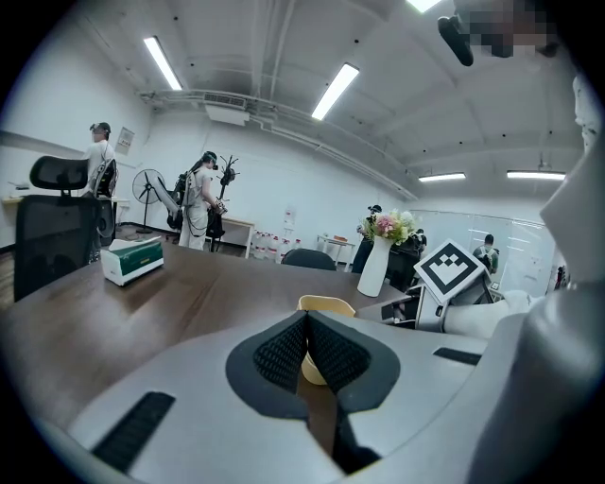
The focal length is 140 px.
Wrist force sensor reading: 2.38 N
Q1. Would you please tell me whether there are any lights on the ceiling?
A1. Yes, there are several lights on the ceiling.

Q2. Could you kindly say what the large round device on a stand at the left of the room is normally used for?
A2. Blowing air to cool people

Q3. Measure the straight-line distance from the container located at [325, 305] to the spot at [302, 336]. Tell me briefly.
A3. approx 23 centimetres

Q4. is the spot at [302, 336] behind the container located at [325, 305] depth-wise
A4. no

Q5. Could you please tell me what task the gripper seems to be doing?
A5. Picking up a yellowish object

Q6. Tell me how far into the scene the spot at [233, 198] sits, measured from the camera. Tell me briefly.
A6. Estimated at 288 centimetres.

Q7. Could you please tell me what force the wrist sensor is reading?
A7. The wrist force sensor is reading 2.38 N.

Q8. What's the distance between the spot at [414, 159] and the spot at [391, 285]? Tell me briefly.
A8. approx 409 centimetres

